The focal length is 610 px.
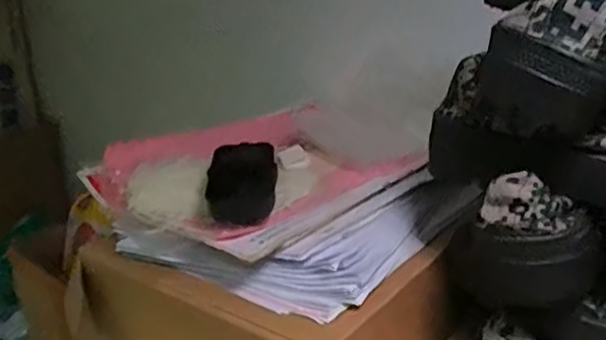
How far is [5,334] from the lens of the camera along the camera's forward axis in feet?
3.097

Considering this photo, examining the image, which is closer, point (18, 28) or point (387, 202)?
point (387, 202)

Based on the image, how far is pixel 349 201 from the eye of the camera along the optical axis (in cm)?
49.6

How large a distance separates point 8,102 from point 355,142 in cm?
74.8

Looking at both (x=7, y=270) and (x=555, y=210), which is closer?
(x=555, y=210)

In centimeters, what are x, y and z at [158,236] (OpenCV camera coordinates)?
(-10.7, 5.0, 45.7)

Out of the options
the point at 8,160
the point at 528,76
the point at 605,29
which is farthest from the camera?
the point at 8,160

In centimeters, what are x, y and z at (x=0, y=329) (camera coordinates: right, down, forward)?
(-46.4, 24.5, 94.1)

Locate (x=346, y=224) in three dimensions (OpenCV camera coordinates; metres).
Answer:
(0.034, 0.042, 0.471)

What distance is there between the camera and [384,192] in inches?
20.14

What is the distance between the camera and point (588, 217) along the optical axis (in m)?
0.365

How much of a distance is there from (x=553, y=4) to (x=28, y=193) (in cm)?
130.2

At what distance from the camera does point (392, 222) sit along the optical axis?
0.489 meters

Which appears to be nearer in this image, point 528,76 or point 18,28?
point 528,76

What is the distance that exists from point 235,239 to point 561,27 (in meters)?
0.251

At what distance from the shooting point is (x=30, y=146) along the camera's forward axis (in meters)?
1.310

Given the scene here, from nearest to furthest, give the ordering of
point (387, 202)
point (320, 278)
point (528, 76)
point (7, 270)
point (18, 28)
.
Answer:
point (528, 76), point (320, 278), point (387, 202), point (7, 270), point (18, 28)

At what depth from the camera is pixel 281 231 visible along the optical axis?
1.460 feet

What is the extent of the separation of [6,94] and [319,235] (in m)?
0.936

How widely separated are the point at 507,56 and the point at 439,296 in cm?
20.1

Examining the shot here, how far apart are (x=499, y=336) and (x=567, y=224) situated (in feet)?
0.289

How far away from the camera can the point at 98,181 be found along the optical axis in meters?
0.525

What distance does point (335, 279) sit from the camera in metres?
0.409
